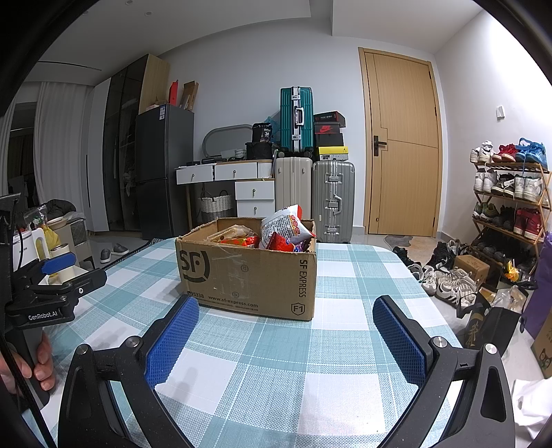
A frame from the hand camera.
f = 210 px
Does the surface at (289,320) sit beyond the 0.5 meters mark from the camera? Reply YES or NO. NO
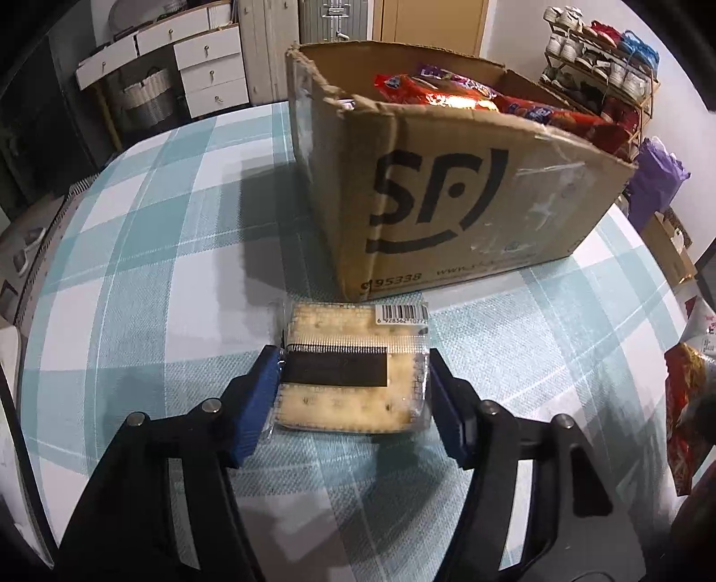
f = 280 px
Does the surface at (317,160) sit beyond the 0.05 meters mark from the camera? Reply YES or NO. YES
